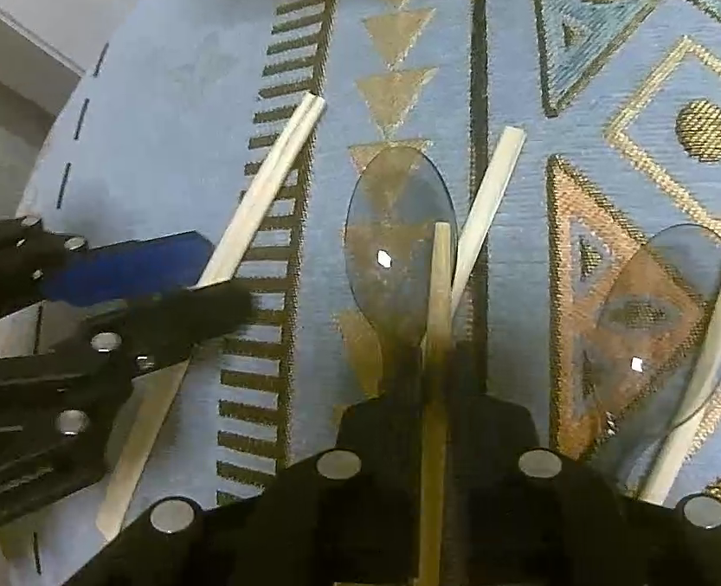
Question: Which of these two is further from the camera: the spot at 213,528, the spot at 481,204?
Answer: spot at 481,204

Question: Tell me the distance from the viewpoint to the spot at 259,539. Use mm.
Answer: 69

Question: Depth-wise, which is further back, the spot at 350,228 or the spot at 538,171?
Answer: spot at 350,228

Question: depth from camera for the spot at 236,402
Use mm.
Answer: 176

Question: how far away is the spot at 608,367 from the camera in this shot
Use mm.
Answer: 122

